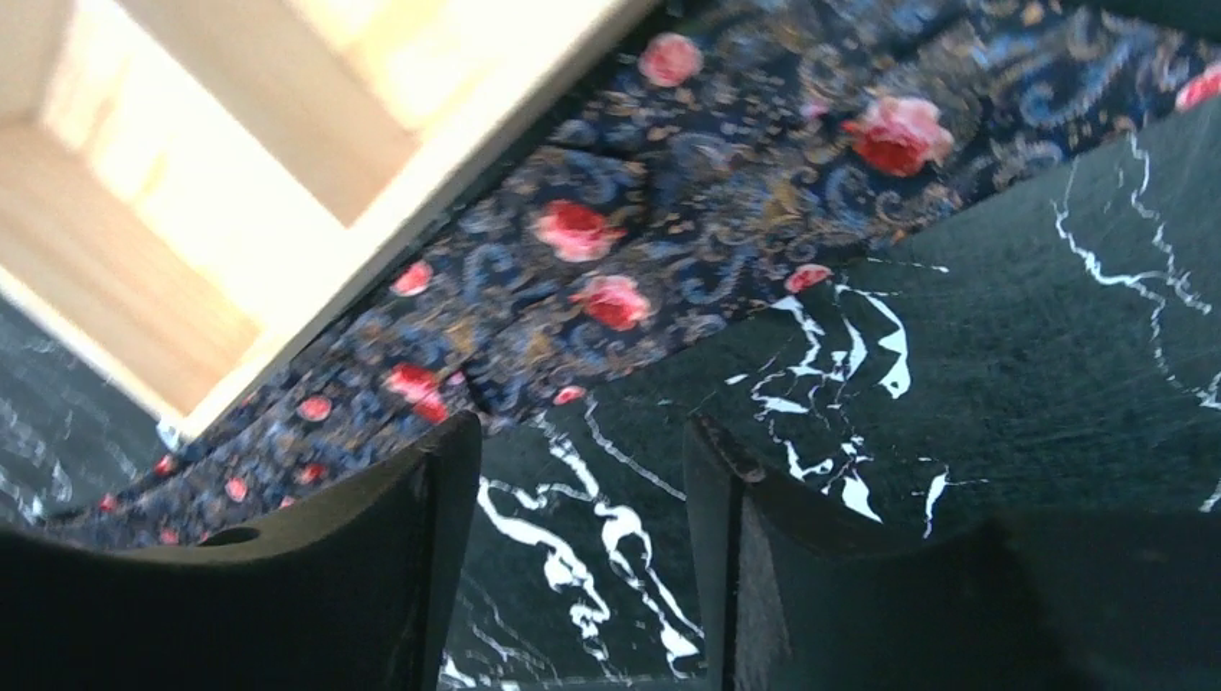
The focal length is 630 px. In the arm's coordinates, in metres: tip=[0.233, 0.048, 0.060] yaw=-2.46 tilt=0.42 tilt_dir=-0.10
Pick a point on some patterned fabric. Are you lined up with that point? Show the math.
Patterned fabric: at (807, 123)
Going straight down, the gripper lands at: (629, 332)
Error right in the picture ≈ 0.041 m
Error up in the picture ≈ 0.063 m
Picture right, in the arm's axes = (cos(yaw), sin(yaw)) = (cos(-2.46), sin(-2.46)) = (-0.777, -0.630)
Picture up, in the arm's axes = (-sin(yaw), cos(yaw)) = (0.630, -0.777)
Move = error right · picture right + error up · picture up = 0.041 · (-0.777, -0.630) + 0.063 · (0.630, -0.777) = (0.008, -0.075) m
Target = tip + move = (0.233, 0.048) + (0.008, -0.075) = (0.241, -0.027) m
Length of the move = √(0.008² + (-0.075)²) = 0.075 m
Lined up (within 0.02 m)? 0.075 ≥ 0.02, so no
